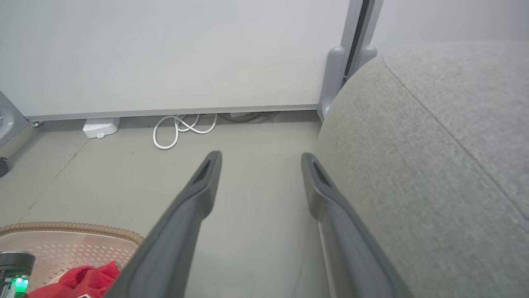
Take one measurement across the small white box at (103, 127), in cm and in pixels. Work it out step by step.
True size: about 10.1 cm
Edges: (83, 129), (117, 127)
Apparent size = sqrt((117 - 83)^2 + (129 - 127)^2) = 34 px
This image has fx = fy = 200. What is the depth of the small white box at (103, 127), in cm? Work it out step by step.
Distance = focal length * true size / apparent size = 200 * 10.1 / 34 = 59.4 cm
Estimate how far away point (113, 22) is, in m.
0.43
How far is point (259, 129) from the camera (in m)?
0.64
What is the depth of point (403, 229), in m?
0.12
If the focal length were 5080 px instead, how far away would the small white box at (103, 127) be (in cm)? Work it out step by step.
Distance = focal length * true size / apparent size = 5080 * 10.1 / 34 = 1509.1 cm
